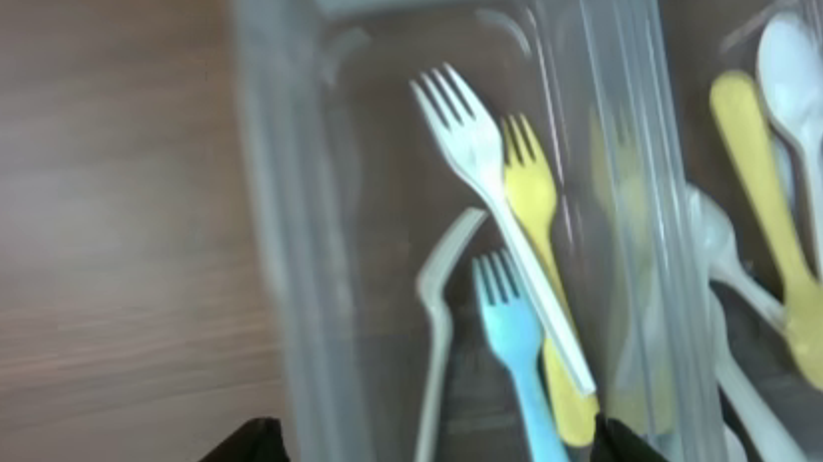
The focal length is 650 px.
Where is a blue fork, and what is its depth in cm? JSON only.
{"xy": [509, 317], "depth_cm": 31.8}
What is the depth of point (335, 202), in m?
0.319
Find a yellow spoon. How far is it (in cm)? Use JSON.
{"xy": [820, 319], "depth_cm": 30.7}
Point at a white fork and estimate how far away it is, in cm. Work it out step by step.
Location: (465, 130)
Opposite edges: (435, 70), (595, 390)
Apparent size = √((595 - 435)² + (390 - 70)²) = 358 px
Physical size ≈ 17.6 cm
Distance from the camera = focal length × physical size / apparent size = 650 × 17.6 / 358 = 32.0 cm
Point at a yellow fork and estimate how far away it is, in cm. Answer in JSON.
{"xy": [531, 186], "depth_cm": 31.0}
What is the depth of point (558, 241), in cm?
32.0
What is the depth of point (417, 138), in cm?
32.0
